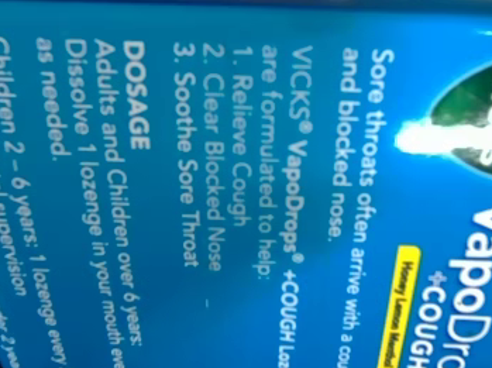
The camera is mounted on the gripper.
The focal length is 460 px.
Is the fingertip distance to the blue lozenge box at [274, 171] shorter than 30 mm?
No
